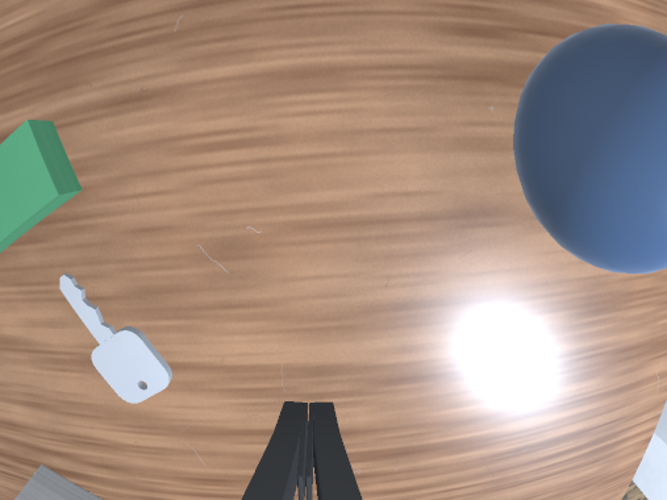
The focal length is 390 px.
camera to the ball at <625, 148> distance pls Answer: 6.0 cm
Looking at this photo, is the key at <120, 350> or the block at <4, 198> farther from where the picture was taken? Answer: the key
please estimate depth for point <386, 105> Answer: 11.1 cm
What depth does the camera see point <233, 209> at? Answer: 11.6 cm
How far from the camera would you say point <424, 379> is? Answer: 13.4 cm
